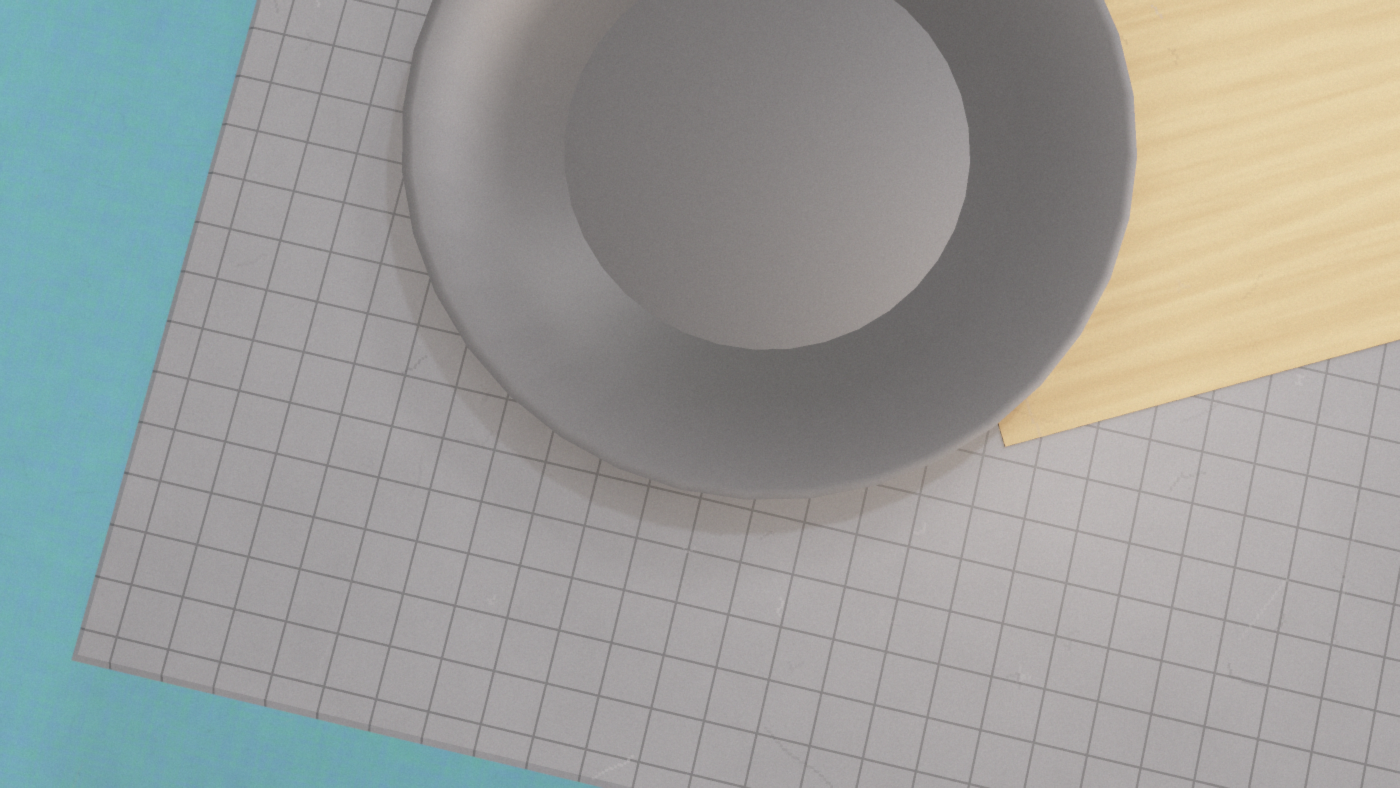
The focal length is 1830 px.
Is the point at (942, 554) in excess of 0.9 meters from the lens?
No
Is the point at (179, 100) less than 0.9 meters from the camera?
No
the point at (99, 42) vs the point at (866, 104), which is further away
The point at (99, 42)
